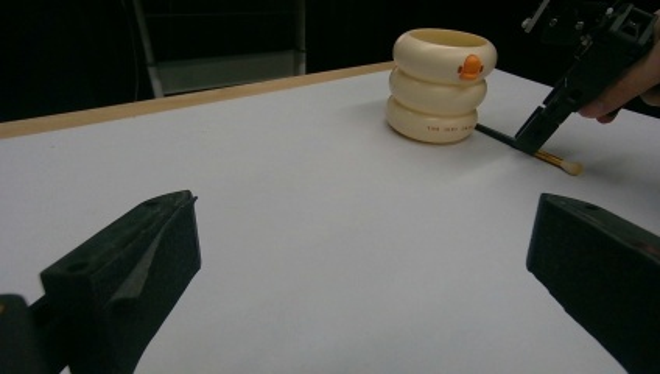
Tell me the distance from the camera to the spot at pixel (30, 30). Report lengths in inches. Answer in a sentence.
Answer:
The camera is separated from the spot at pixel (30, 30) by 48.0 inches.
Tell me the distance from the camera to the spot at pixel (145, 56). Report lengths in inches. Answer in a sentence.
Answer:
The camera is separated from the spot at pixel (145, 56) by 57.3 inches.
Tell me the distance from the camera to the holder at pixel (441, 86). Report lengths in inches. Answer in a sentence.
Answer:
The camera is separated from the holder at pixel (441, 86) by 12.9 inches.
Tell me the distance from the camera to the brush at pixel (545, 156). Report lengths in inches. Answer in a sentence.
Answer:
The camera is separated from the brush at pixel (545, 156) by 13.7 inches.
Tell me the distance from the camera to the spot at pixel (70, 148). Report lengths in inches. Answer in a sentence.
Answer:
The camera is separated from the spot at pixel (70, 148) by 12.4 inches.
